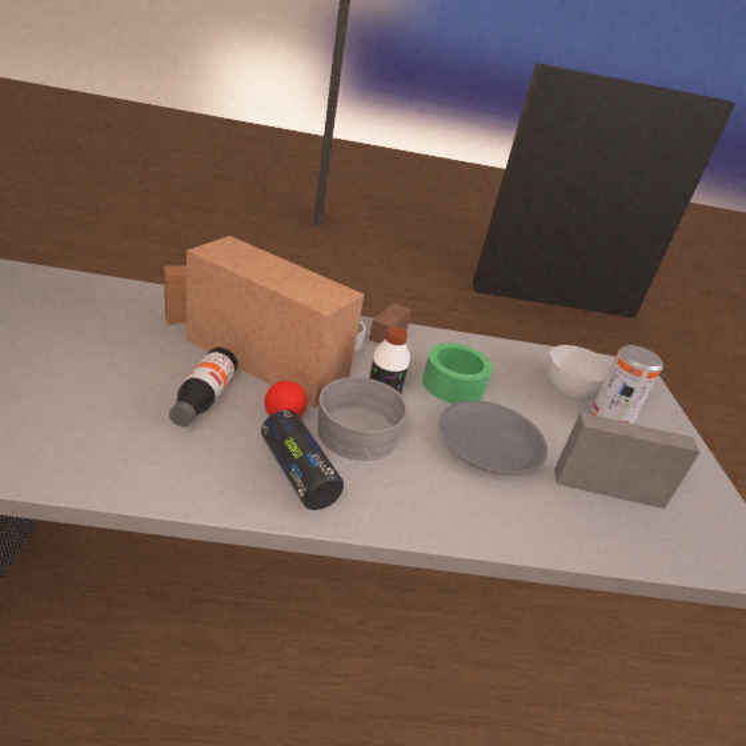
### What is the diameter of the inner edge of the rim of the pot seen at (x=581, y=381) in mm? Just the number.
106

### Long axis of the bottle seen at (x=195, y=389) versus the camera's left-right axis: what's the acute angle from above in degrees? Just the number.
80

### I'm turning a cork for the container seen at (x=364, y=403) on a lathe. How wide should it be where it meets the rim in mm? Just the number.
112

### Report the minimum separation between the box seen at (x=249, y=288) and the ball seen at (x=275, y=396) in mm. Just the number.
18

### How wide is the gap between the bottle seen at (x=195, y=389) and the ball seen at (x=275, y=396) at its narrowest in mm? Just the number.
63

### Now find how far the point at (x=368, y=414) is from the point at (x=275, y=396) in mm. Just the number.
147

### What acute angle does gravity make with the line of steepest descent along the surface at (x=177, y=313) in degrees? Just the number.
0

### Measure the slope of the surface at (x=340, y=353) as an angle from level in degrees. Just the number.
90

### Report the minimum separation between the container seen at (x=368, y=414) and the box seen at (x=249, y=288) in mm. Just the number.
17

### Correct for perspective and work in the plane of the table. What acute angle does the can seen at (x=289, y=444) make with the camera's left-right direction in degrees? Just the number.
60

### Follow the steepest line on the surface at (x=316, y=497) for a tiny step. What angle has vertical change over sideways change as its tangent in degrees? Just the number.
89

